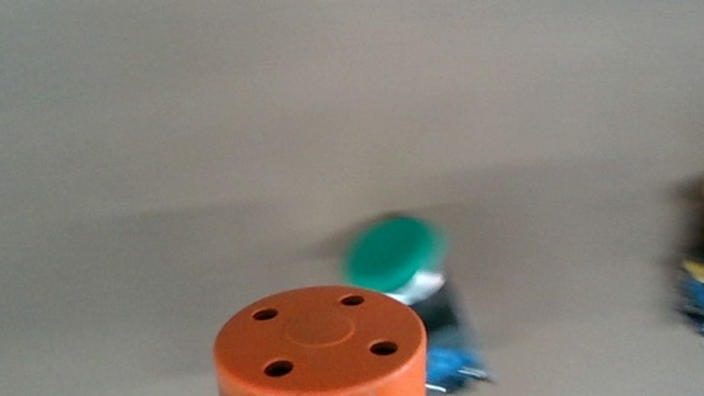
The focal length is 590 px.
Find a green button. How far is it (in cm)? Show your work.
Location: (399, 248)
Opposite edges: (347, 276), (439, 230)
Apparent span = sqrt((439 - 347)**2 + (276 - 230)**2) = 103 px
True span ~ 4.0 cm
Distance from the camera = focal length * true span / apparent span = 590 * 4.0 / 103 = 22.9 cm
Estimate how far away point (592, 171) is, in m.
0.244
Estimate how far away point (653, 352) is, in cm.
29.5
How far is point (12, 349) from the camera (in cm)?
25.7
